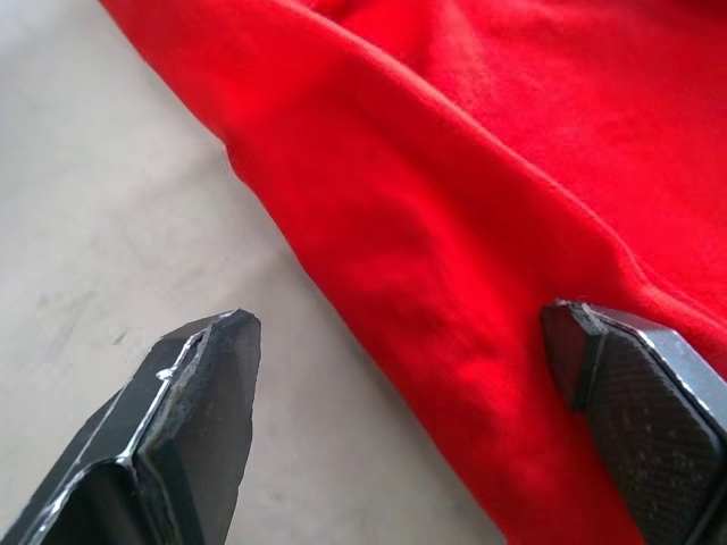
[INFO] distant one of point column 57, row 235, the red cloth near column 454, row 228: point column 57, row 235
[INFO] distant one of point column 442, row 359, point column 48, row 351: point column 48, row 351
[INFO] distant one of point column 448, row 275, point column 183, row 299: point column 183, row 299
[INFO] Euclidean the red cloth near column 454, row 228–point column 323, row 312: 1.7 in
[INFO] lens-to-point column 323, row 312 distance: 4.8 in
